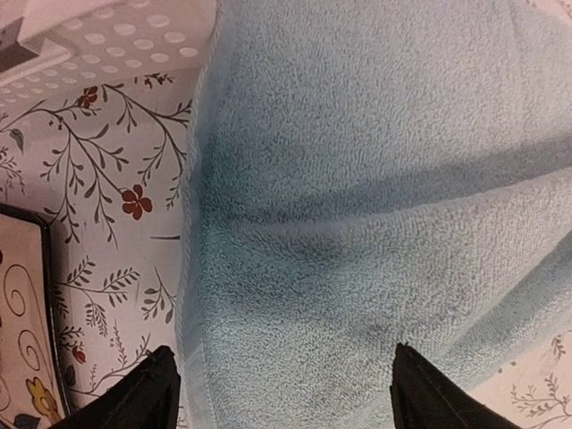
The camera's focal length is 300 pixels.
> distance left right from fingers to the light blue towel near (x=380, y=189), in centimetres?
right: 4.5
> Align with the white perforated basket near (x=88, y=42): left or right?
left
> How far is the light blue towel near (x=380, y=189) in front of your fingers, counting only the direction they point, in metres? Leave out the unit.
0.067
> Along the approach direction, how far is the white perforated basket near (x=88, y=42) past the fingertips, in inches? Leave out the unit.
2.1
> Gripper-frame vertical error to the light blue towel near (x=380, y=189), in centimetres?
up: 3.6
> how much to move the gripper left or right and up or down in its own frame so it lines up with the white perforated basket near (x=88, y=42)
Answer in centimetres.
left: 8.1 and up: 10.9
